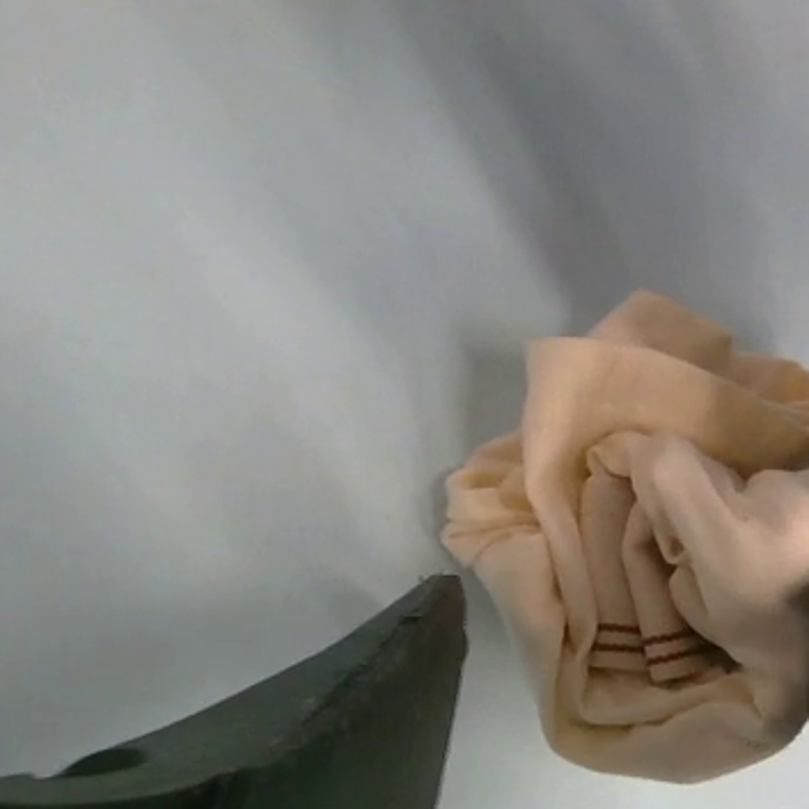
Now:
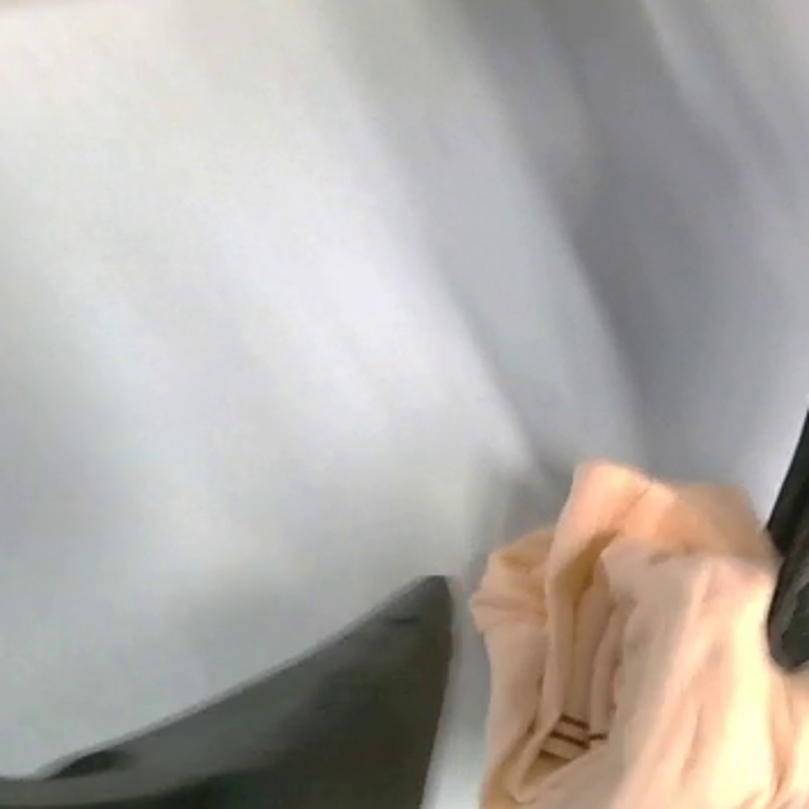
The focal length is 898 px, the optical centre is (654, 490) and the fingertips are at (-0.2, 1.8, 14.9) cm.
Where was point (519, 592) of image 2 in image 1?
[497, 511]
